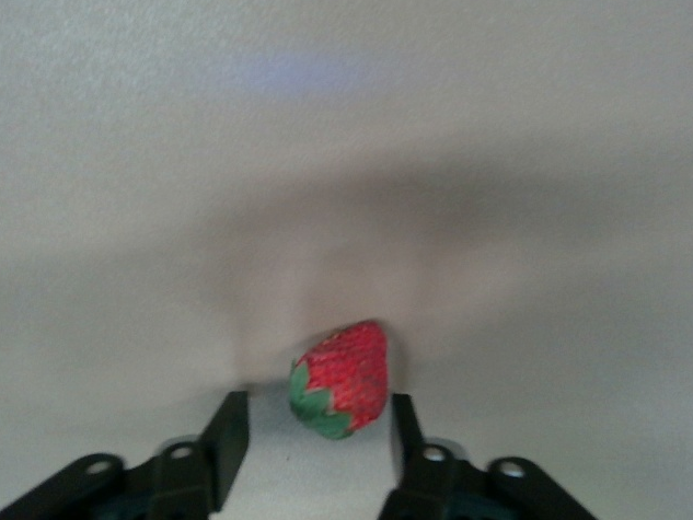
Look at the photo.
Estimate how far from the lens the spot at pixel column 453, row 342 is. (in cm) ~15.0 centimeters.
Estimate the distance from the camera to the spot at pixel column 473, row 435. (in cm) ~16.2 centimeters.
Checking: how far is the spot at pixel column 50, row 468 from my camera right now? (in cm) ~16.7 centimeters.
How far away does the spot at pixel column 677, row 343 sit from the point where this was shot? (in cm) ~15.0 centimeters.
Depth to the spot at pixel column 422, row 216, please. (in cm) ~13.5 centimeters.
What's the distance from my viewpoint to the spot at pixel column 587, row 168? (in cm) ~13.1 centimeters.
